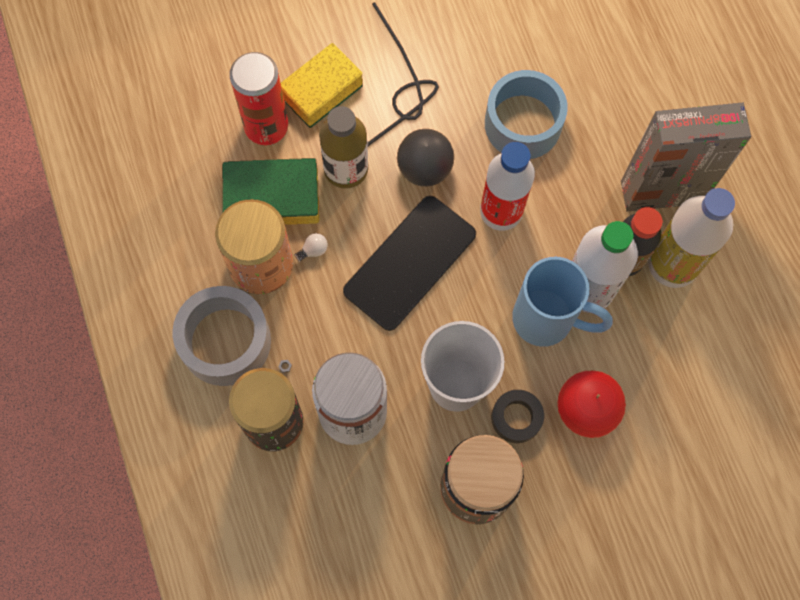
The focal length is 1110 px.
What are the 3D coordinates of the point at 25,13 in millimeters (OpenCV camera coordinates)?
(-462, -353, 1370)

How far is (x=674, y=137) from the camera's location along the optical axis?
112.8 cm

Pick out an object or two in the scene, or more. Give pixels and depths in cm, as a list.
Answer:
- can (254, 246): 116.7 cm

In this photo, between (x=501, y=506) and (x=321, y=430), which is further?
(x=321, y=430)

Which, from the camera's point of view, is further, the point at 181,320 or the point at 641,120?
the point at 641,120

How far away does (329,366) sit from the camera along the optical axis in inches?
43.61

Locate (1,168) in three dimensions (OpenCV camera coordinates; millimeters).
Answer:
(-736, -243, 2054)

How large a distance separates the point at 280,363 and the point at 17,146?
1073mm

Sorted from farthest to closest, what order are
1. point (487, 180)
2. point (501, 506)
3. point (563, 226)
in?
point (563, 226)
point (487, 180)
point (501, 506)

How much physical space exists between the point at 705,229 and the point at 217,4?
66.0 cm

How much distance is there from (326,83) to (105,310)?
0.37m

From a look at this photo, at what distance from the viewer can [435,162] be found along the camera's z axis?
125.1 cm

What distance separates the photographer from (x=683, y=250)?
1.17m

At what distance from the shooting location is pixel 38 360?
6.390 feet

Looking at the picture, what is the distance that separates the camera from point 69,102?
4.380 feet

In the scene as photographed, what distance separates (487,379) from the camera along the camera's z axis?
1.20 meters

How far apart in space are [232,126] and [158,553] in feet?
1.65

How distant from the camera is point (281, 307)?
126.2 cm
